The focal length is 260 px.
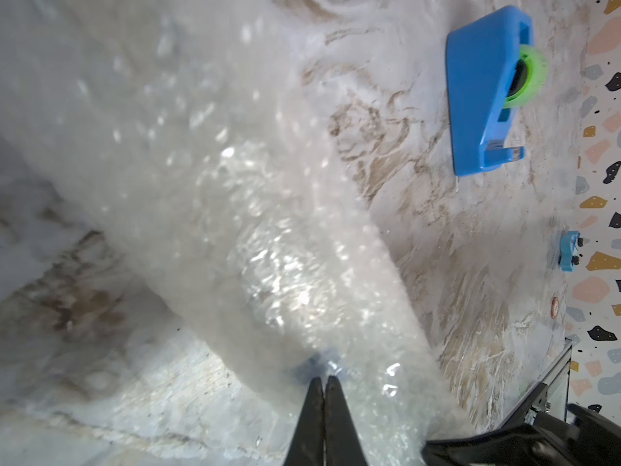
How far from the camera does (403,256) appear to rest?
21.2 centimetres

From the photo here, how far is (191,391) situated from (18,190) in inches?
3.95

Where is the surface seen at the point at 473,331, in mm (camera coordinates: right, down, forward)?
(190, 107, 291)

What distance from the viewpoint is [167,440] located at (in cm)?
12.2

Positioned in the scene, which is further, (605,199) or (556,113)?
(605,199)

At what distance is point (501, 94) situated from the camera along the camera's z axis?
0.695 ft

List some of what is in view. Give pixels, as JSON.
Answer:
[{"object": "long glistening tube", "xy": [237, 226]}, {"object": "film", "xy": [319, 361]}]

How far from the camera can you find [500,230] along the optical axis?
0.318m

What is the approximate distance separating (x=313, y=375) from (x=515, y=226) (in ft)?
1.234

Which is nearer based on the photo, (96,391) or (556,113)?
(96,391)

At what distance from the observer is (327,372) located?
0.106 m

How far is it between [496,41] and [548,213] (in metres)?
0.356

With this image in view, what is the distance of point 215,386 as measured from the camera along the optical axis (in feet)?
0.435

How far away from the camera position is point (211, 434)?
0.133m

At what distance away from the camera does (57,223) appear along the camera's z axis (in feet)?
0.326

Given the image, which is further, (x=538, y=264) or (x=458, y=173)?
(x=538, y=264)

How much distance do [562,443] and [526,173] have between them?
0.340 meters

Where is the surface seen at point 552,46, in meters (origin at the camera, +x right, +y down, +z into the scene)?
(0.370, -0.265, 0.390)
